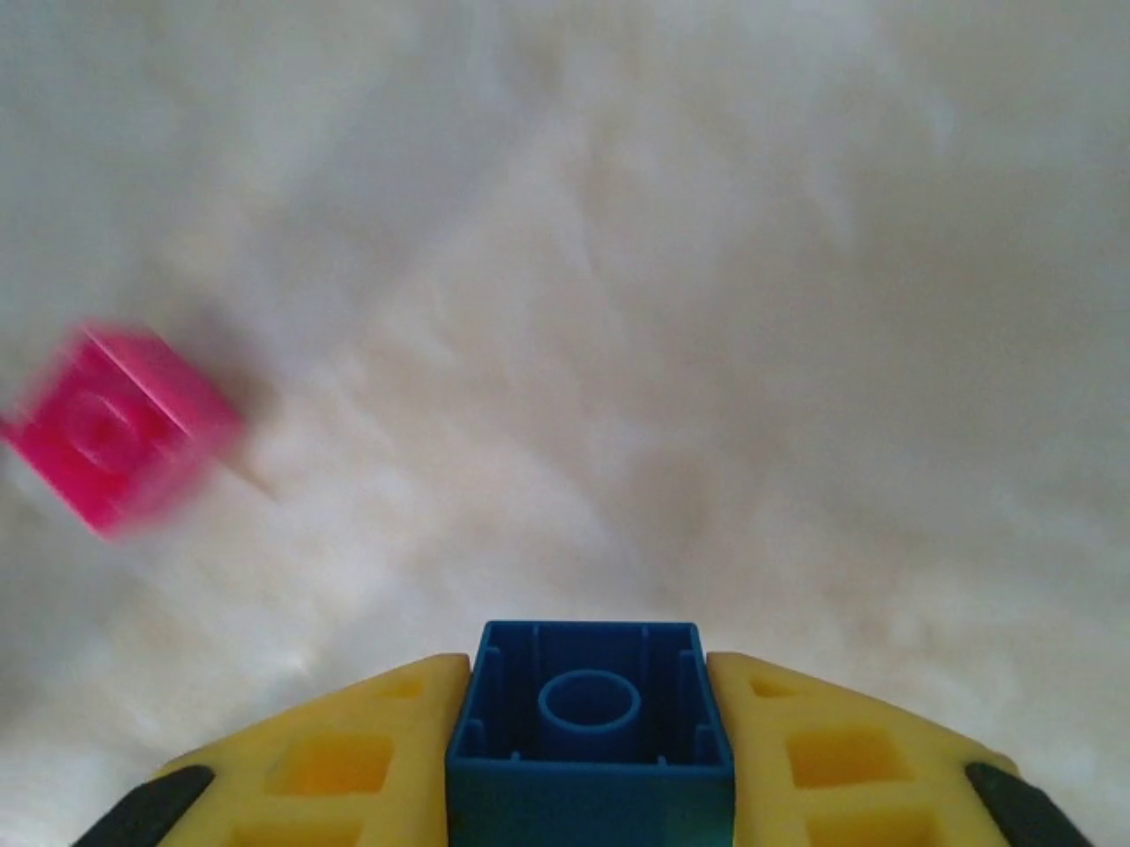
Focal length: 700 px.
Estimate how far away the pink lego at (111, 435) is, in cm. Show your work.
True size ~ 3.6 cm
Edge pixels: (57, 490), (185, 362)
Apparent size = sqrt((185 - 57)**2 + (490 - 362)**2) = 181 px
Depth = focal length * true size / apparent size = 700 * 3.6 / 181 = 13.9 cm
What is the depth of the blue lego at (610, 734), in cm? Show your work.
True size ~ 2.8 cm
Edge pixels: (452, 734), (724, 734)
Apparent size = 724 - 452 = 272 px
Depth = focal length * true size / apparent size = 700 * 2.8 / 272 = 7.2 cm
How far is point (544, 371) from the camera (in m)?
0.149
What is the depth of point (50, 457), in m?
0.143
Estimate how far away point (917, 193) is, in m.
0.136
